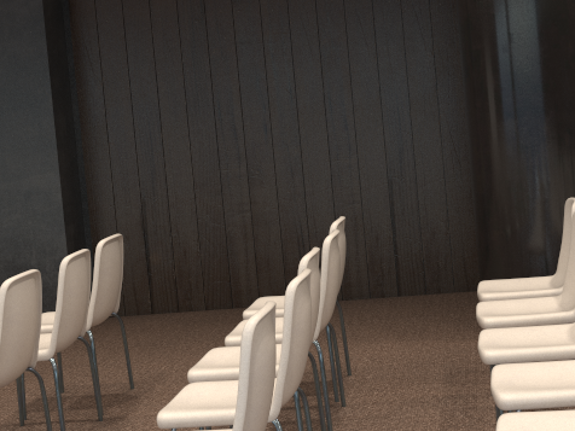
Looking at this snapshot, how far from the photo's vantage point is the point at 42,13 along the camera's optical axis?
7.85m

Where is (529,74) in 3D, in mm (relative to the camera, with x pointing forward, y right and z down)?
(6050, 1408, -822)

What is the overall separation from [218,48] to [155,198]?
1.26m

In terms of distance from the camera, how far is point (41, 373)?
670cm

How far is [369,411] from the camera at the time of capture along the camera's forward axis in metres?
5.16

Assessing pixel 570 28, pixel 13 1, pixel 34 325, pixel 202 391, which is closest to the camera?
pixel 202 391

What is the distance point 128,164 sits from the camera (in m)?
8.28

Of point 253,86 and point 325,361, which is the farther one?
point 253,86

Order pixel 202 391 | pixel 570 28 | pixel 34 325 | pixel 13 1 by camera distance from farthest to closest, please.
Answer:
pixel 13 1, pixel 570 28, pixel 34 325, pixel 202 391

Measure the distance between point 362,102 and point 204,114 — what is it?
1.22 m

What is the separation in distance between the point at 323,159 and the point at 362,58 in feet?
2.72

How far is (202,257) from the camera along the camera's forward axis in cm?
828

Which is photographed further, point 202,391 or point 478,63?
point 478,63

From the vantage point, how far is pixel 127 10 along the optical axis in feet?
26.8

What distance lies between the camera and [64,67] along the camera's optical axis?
323 inches

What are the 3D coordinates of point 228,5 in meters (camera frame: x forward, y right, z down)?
(8.04, -0.45, -1.61)

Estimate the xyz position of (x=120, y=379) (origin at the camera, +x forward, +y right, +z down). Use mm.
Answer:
(6332, -974, 954)

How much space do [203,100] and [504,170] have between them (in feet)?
9.23

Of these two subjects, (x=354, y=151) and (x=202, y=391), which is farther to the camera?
(x=354, y=151)

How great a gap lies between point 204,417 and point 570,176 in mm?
3259

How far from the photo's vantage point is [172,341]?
729cm

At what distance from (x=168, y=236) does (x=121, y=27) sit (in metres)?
1.66

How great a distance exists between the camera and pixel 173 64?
8.15 m
